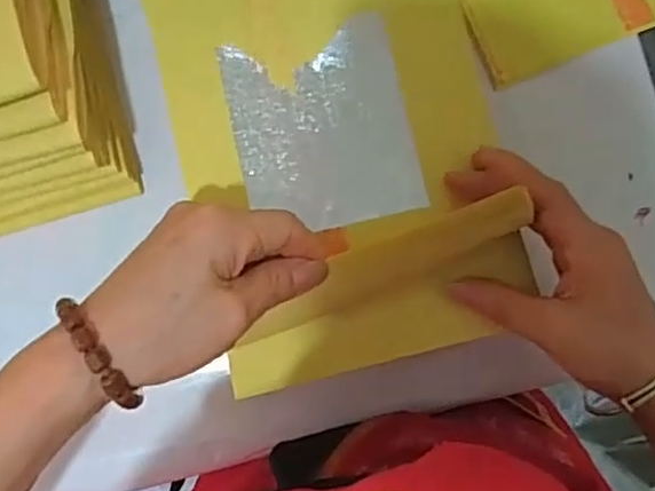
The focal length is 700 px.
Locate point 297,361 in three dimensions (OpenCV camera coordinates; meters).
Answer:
(-0.015, 0.057, 0.345)

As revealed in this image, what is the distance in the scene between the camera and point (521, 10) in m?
0.42

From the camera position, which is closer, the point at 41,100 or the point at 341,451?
the point at 41,100

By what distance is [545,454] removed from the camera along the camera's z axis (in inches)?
15.50

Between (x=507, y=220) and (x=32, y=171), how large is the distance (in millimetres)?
240

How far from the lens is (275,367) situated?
1.130ft

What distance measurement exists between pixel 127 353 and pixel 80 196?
16.4cm

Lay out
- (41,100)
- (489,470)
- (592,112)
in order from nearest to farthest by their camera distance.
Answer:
(489,470)
(41,100)
(592,112)

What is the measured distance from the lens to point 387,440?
35.1 cm

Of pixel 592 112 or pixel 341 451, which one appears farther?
pixel 592 112

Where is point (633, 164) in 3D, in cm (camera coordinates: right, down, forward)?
(18.8, -5.0, 42.5)

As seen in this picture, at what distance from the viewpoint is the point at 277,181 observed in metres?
0.35

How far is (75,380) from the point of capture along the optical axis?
0.839 feet

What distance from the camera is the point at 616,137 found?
16.69 inches

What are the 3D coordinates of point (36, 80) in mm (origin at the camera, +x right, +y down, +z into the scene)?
(-127, -72, 304)

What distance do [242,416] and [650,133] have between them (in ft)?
0.99

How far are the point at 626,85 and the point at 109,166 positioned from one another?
1.021 ft

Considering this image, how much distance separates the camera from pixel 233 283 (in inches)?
11.33

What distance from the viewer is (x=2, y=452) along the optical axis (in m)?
0.25

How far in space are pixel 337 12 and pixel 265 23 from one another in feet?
0.12

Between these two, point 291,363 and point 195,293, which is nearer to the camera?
point 195,293

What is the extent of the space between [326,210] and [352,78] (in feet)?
0.23

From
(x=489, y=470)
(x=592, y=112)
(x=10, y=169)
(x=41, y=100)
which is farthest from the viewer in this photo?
(x=592, y=112)
